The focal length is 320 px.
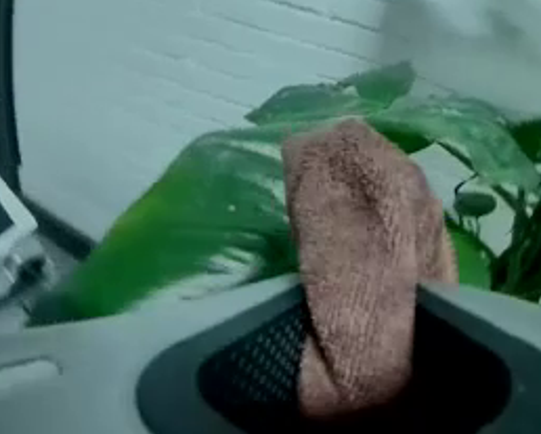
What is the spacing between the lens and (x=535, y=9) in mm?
374

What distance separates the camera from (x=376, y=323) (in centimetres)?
8.6

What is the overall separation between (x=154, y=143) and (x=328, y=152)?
87.2cm

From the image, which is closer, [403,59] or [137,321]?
[137,321]

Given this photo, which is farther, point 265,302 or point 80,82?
point 80,82

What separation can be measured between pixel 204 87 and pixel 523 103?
0.733 metres

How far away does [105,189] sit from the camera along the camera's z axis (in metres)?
1.063

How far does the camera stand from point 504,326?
0.210ft

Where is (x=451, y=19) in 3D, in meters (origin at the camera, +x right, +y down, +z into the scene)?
(0.339, -0.368, 0.456)

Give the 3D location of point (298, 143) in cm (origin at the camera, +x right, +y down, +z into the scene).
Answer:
(0.9, -2.5, 10.9)

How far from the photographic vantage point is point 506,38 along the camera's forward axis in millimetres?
430

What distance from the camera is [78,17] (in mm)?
771

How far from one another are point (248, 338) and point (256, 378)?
1.6 centimetres

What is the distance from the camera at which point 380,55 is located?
549 mm

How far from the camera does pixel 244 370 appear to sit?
0.272ft

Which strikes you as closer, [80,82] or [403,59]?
[403,59]

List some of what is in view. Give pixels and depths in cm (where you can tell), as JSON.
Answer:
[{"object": "cloth", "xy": [353, 252], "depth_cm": 9.0}, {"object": "leaf", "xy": [193, 219]}]

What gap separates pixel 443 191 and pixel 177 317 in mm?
715
